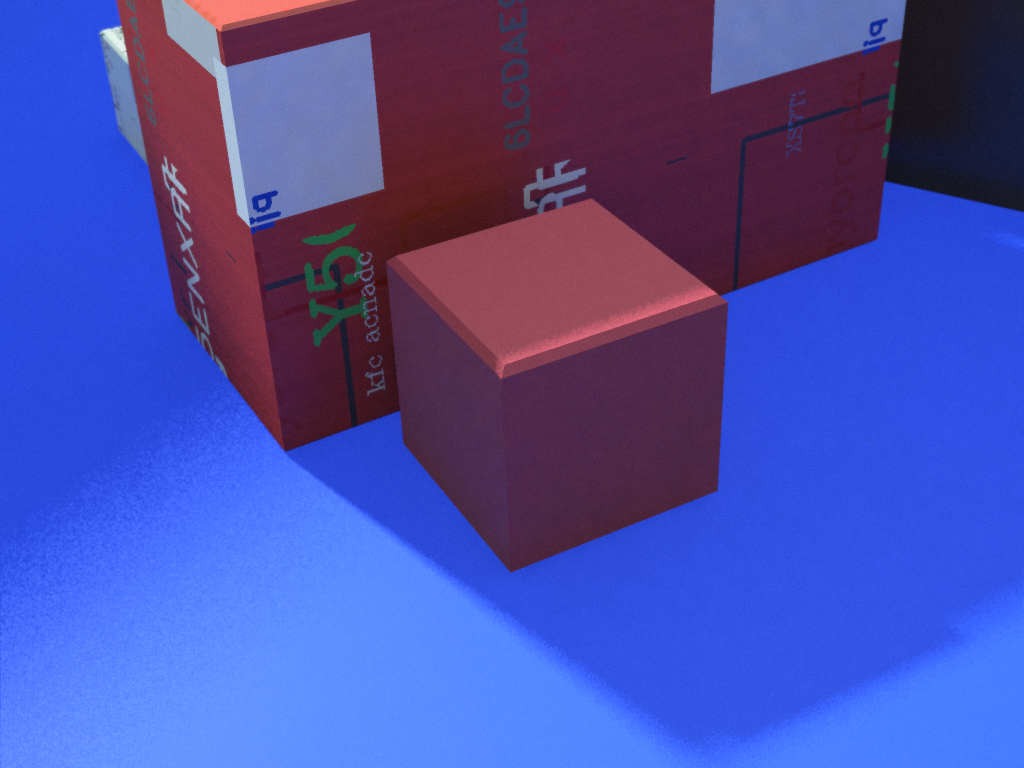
[request] Between the block at (x=558, y=378) and the spot at (x=309, y=623), what's the distance?
[reply] approximately 2.5 inches
[request] Which is further into the scene, the spot at (x=926, y=101) or the spot at (x=138, y=431)?
[reply] the spot at (x=926, y=101)
[request] Say the depth of the spot at (x=309, y=623).
[reply] approximately 10.4 inches
[request] Identify whichever of the spot at (x=160, y=252) and the block at (x=558, y=378) lies farther from the camera.
[reply] the spot at (x=160, y=252)
[request] Find the depth of the spot at (x=722, y=124).
[reply] approximately 12.8 inches
[request] Camera-to-spot at (x=426, y=399) range?
[reply] approximately 11.2 inches
